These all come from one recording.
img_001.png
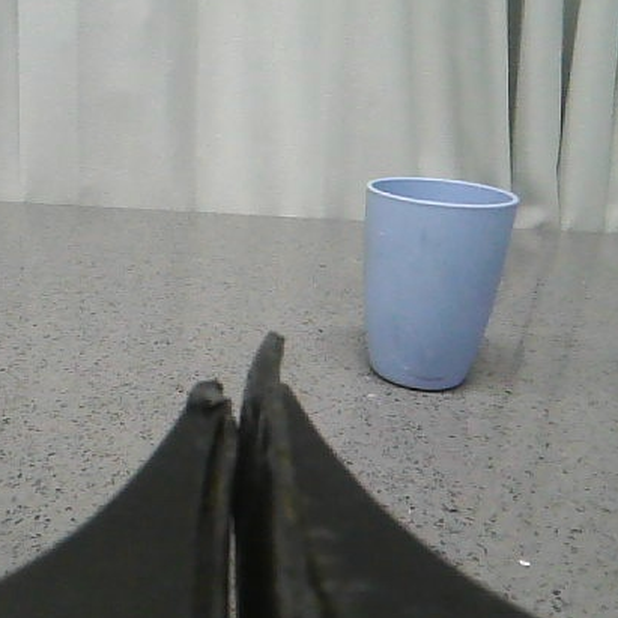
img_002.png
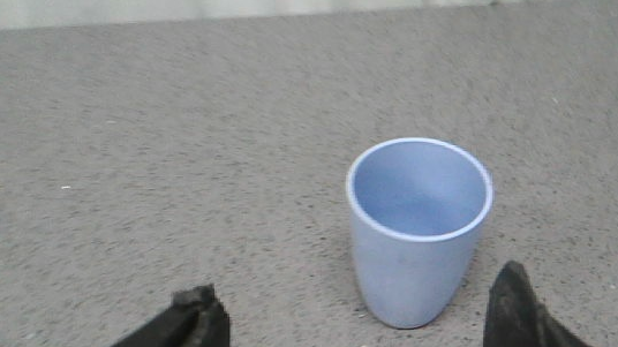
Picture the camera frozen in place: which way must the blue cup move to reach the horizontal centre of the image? Left
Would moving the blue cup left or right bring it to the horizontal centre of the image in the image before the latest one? Left
